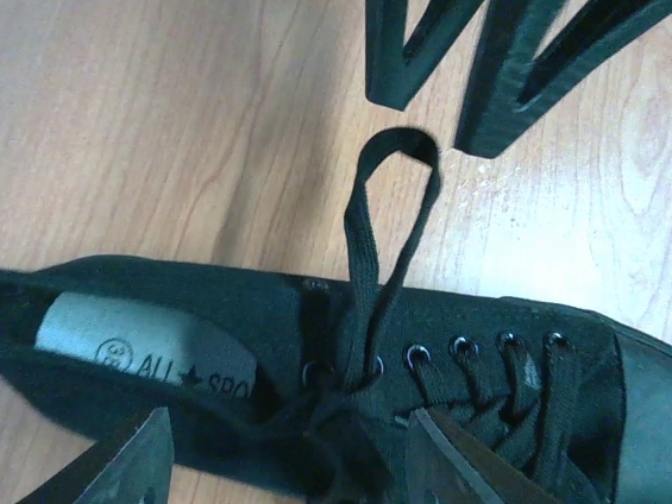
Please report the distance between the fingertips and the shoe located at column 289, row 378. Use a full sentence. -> The shoe located at column 289, row 378 is located 3.8 cm from the end effector's fingertips.
